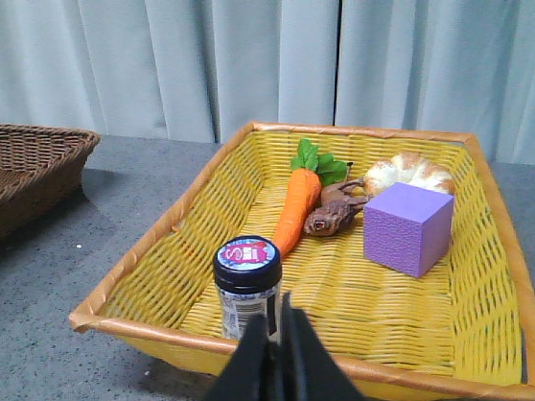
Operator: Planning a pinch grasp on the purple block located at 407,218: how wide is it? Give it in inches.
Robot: 3.4 inches
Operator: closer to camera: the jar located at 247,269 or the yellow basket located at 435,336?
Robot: The jar
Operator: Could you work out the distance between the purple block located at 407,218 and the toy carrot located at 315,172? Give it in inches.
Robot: 6.9 inches
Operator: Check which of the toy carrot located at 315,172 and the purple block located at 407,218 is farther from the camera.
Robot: The toy carrot
